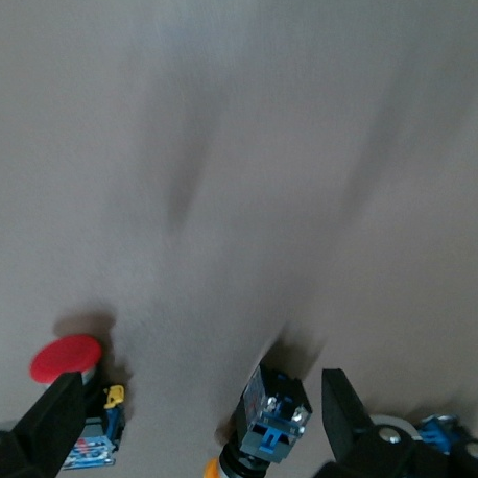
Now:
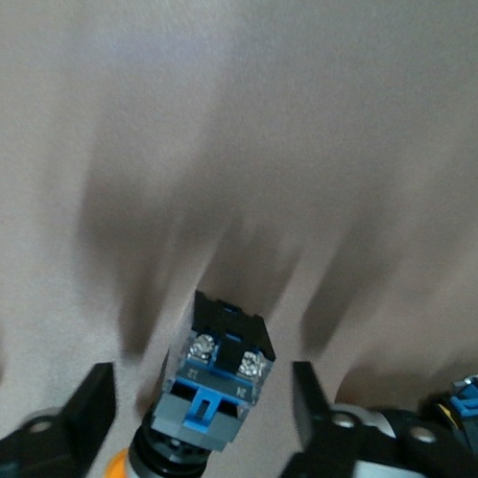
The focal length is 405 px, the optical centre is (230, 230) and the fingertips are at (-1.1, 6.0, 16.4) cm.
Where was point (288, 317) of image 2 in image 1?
[317, 378]
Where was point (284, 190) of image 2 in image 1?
[316, 307]
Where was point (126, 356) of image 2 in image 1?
[213, 402]
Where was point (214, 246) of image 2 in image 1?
[271, 340]
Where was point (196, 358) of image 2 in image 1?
[268, 411]
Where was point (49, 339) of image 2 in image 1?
[166, 391]
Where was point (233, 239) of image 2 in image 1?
[283, 336]
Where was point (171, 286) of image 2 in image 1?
[244, 362]
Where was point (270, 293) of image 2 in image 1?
[306, 364]
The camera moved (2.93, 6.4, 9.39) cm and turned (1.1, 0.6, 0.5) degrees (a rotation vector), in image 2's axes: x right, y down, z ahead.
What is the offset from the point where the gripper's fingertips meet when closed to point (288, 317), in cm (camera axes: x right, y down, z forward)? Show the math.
In image 1: (317, 378)
Lens distortion: small
Without the rotation = (317, 378) rotated by (-1.1, -0.6, -0.5) degrees = (315, 386)
Shift in y = 386 - 317 = 69 px
Pixels from centre = 386 - 230 = 156 px
Depth = (focal length · move down - pixels from centre · move ahead) / shift = (405 · 6.4 - 156 · 9.39) / 69 = (2592 - 1464.84) / 69 = 1127.16 / 69 = 16.3 cm
Right of the camera = (x - centre x) · depth / focal length = (288 - 230) · 16.3 / 405 = 2.3 cm
Down from the camera = (y - centre y) · depth / focal length = (317 - 230) · 16.3 / 405 = 3.5 cm
From the fingertips = (right, down, depth) - fingertips = (2.3, 3.5, 16.3) - (-1.1, 6.0, 16.4) = (3.4, -2.5, -0.1) cm
Between the fingers? no
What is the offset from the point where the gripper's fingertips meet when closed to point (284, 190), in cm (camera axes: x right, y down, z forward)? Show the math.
In image 1: (316, 307)
Lens distortion: small
Without the rotation = (316, 307) rotated by (-1.1, -0.6, -0.5) degrees = (313, 314)
Shift in y = 314 - 190 = 124 px
Pixels from centre = 314 - 230 = 84 px
Depth = (focal length · move down - pixels from centre · move ahead) / shift = (405 · 6.4 - 84 · 9.39) / 124 = (2592 - 788.76) / 124 = 1803.24 / 124 = 14.5 cm
Right of the camera = (x - centre x) · depth / focal length = (284 - 230) · 14.5 / 405 = 1.9 cm
Down from the camera = (y - centre y) · depth / focal length = (190 - 230) · 14.5 / 405 = -1.4 cm
From the fingertips = (right, down, depth) - fingertips = (1.9, -1.4, 14.5) - (-1.1, 6.0, 16.4) = (3.0, -7.4, -1.9) cm
Between the fingers? no
